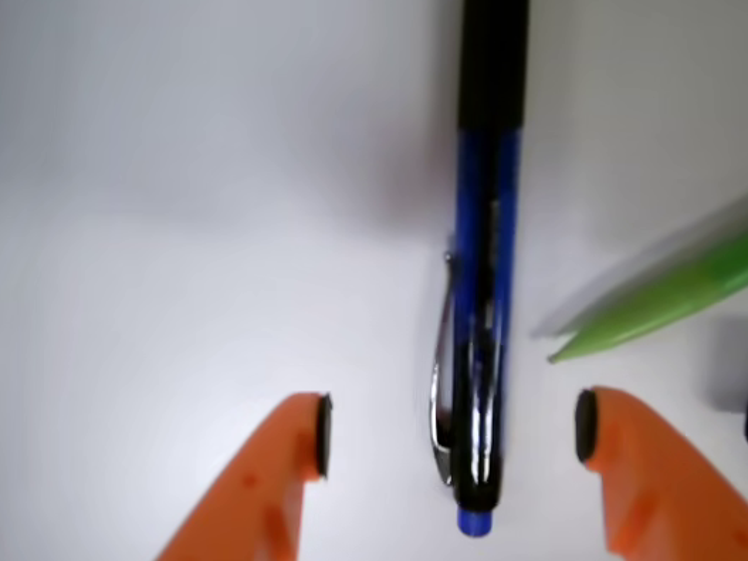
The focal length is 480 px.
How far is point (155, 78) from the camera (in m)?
0.079
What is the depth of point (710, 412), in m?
0.098
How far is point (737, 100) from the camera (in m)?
0.082
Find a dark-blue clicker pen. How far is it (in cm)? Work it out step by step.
Location: (483, 348)
Endpoints: (454, 233), (514, 237)
Span in pixels = sqrt((514 - 454)^2 + (237 - 233)^2) = 60 px
True span: about 1.0 cm
Distance = focal length * true span / span in pixels = 480 * 1.0 / 60 = 8.0 cm
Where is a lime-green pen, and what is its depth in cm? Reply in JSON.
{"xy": [708, 284], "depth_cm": 8.4}
